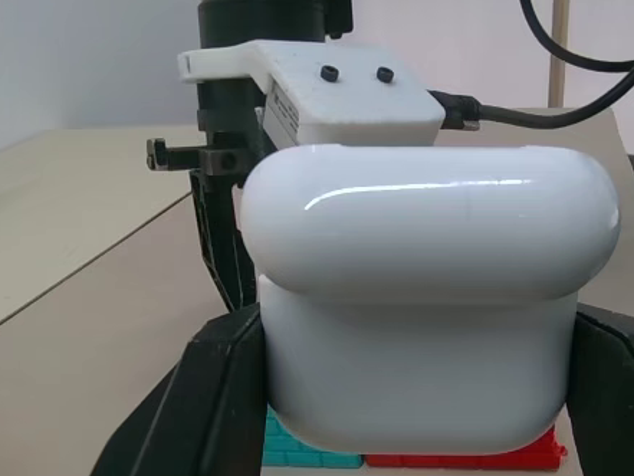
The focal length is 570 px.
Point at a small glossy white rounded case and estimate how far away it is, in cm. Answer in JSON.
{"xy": [423, 272], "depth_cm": 7.2}
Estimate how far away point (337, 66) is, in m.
0.152
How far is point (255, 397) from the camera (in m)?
0.088
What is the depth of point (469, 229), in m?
0.070
